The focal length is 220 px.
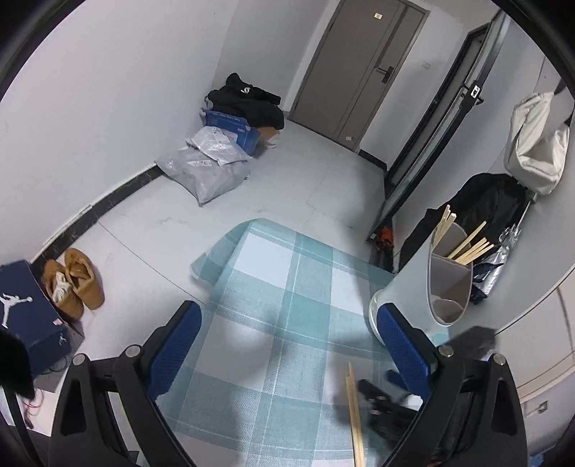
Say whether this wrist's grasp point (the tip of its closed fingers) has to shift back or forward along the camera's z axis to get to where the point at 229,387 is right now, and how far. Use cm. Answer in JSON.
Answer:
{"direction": "forward", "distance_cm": 5.6}

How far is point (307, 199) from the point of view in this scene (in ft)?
4.08

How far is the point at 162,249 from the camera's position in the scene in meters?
0.72

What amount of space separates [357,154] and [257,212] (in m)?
1.75

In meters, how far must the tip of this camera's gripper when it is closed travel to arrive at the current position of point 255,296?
0.15

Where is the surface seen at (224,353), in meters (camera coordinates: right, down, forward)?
(-0.067, 0.115, 0.209)

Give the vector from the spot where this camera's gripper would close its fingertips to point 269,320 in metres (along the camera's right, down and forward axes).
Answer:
(-0.021, 0.056, 0.125)

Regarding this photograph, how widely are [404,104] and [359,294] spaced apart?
2286 mm

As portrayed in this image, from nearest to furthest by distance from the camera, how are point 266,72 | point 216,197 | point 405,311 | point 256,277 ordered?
point 405,311, point 256,277, point 216,197, point 266,72

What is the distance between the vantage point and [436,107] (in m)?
1.36

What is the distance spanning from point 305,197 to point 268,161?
388 millimetres

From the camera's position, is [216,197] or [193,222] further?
[216,197]

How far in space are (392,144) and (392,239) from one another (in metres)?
1.47

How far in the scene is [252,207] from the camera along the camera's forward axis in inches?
40.68

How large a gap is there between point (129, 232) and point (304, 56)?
228.3 cm

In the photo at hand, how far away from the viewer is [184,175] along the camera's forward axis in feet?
2.94

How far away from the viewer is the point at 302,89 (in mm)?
1976

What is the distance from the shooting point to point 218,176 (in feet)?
3.03

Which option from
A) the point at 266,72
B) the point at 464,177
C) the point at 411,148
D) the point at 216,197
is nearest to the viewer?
the point at 464,177

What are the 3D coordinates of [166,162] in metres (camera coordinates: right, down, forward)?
(-0.569, -0.395, 0.885)

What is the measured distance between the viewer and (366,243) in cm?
116.2

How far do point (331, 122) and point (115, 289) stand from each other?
241.1cm

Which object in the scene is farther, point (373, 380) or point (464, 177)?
point (464, 177)

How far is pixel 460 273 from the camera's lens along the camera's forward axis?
24.0 centimetres

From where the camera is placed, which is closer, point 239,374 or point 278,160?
point 239,374

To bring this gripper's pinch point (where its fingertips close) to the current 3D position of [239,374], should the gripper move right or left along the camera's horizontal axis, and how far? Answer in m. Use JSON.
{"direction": "left", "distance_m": 0.049}

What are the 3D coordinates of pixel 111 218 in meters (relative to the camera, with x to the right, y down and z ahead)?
(-0.721, -0.109, 0.697)
